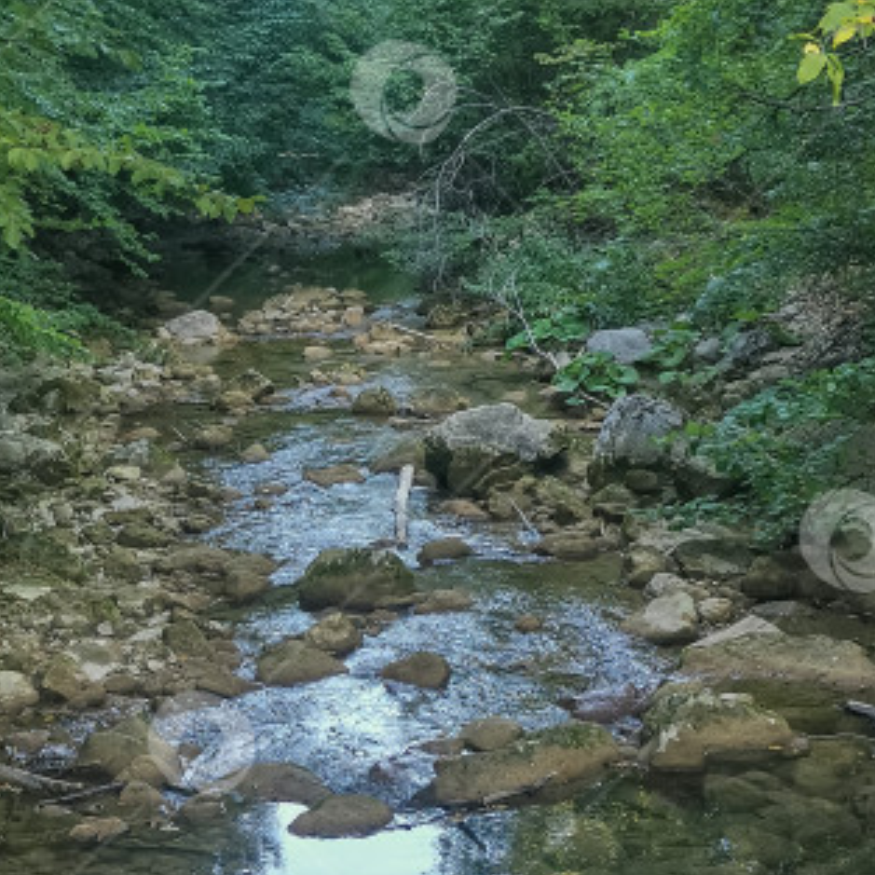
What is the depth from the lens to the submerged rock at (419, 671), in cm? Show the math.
Edge pixels: (381, 669), (451, 675)
Physical span across the line of sight ≈ 37.1 cm
Span in pixels = √((451 - 381)² + (675 - 669)²) = 70 px
Focal length ≈ 1330 px
Distance = focal length · physical span / span in pixels = 1330 · 37.1 / 70 = 704.9 cm
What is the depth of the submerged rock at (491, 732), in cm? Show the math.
Edge pixels: (459, 739), (523, 729)
Physical span across the line of sight ≈ 30.4 cm
Span in pixels = √((523 - 459)² + (739 - 729)²) = 65 px
Distance = focal length · physical span / span in pixels = 1330 · 30.4 / 65 = 622.0 cm
